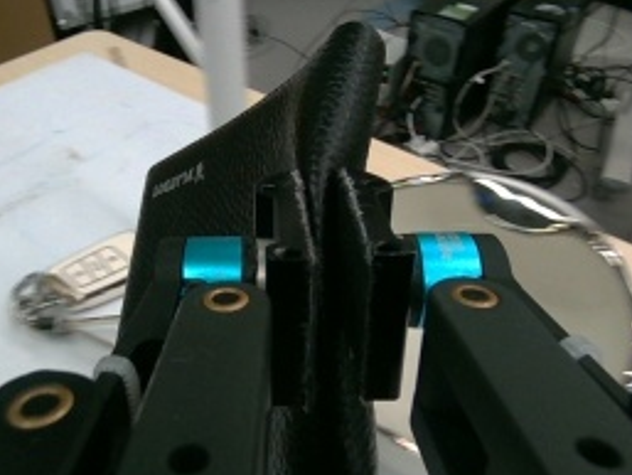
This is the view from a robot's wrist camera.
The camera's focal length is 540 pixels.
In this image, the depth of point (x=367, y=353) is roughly 0.090 m.
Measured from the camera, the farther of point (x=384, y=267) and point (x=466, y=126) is point (x=466, y=126).
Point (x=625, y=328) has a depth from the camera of 0.199 m.
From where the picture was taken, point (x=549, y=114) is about 1.708 m away.
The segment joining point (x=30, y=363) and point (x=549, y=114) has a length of 1.729 m.
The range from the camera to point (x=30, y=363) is 0.287 m.
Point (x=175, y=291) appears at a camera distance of 0.083 m.
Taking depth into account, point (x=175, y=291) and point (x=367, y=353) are 0.033 m apart.
